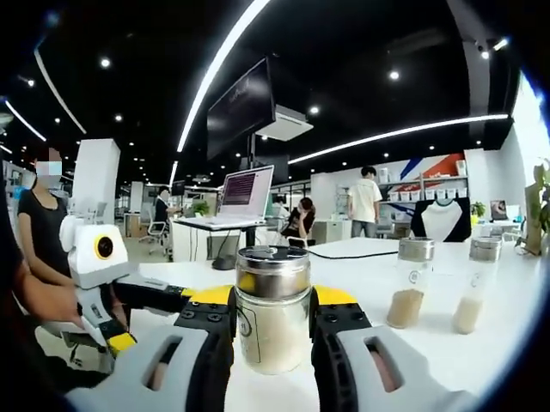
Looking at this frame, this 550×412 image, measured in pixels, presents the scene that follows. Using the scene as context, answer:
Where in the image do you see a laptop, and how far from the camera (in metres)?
[245,194], 0.827 metres

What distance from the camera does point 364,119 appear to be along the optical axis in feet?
10.404

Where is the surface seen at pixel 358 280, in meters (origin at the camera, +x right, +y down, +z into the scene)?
(0.197, 0.172, 0.361)

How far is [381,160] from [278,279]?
18.955 ft

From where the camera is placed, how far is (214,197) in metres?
5.735

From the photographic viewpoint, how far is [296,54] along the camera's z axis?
1.787m

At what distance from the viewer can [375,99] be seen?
2.464 meters

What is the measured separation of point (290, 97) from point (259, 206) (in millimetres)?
2829

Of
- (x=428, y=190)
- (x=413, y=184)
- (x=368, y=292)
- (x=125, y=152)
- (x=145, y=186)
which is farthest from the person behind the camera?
(x=145, y=186)

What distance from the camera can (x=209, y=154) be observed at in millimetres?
1015

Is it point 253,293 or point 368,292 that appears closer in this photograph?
point 253,293

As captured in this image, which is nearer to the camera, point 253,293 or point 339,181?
point 253,293

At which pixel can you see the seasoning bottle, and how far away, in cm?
(273,319), 8.6 cm

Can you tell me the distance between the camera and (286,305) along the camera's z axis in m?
0.087

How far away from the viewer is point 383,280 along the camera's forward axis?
0.336 metres

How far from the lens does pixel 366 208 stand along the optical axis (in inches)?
95.79

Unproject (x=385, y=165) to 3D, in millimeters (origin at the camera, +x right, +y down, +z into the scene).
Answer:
(3391, -1230, 4657)

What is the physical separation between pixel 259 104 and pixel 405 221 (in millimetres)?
4862

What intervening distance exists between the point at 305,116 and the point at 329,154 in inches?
80.28

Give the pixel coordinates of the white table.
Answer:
(447, 361)
